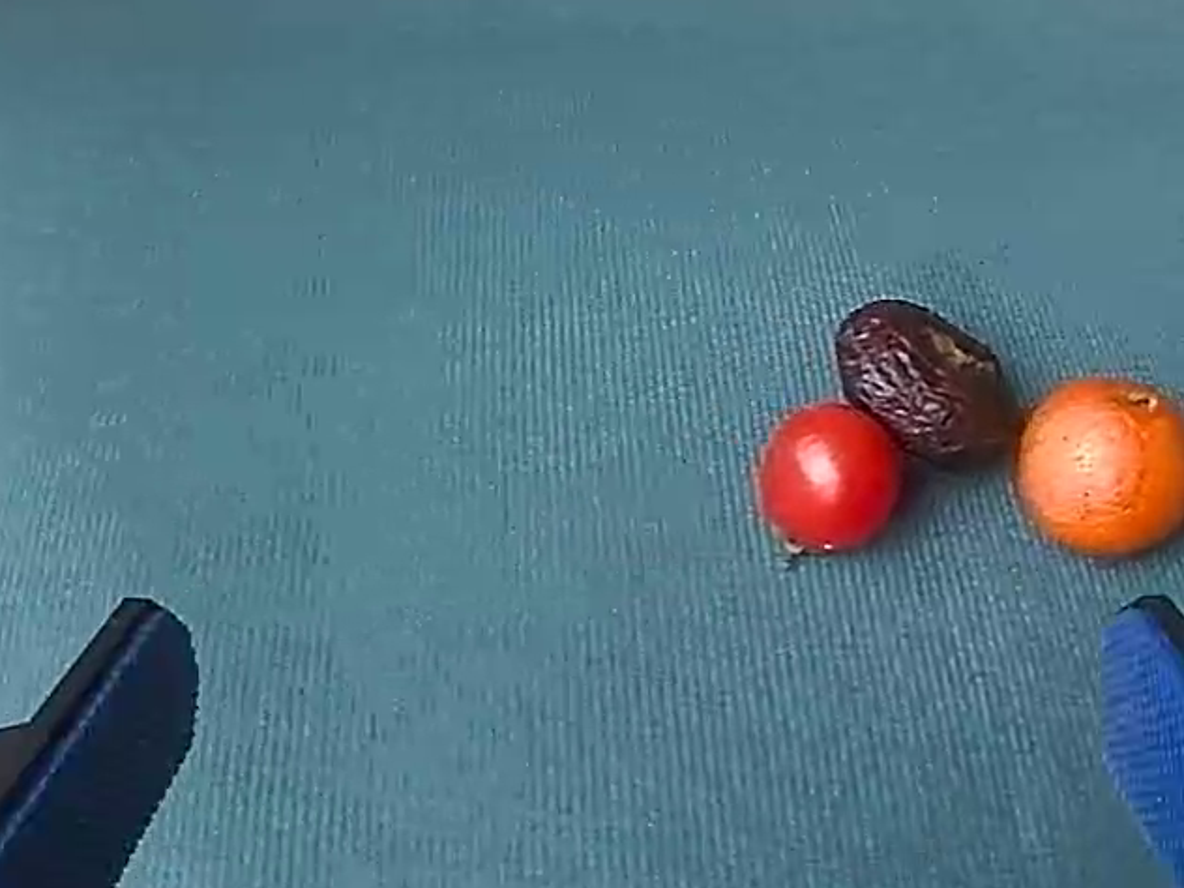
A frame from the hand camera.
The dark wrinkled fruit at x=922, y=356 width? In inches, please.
Best guess: 1.8in.
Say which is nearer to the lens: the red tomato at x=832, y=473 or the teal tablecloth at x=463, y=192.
Pretty sure it's the red tomato.
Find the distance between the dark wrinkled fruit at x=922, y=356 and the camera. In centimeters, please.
Estimated at 23.6cm.
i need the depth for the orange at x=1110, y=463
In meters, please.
0.216m, roughly.
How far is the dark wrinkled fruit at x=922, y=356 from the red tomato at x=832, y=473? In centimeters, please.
Roughly 3.4cm in a straight line.
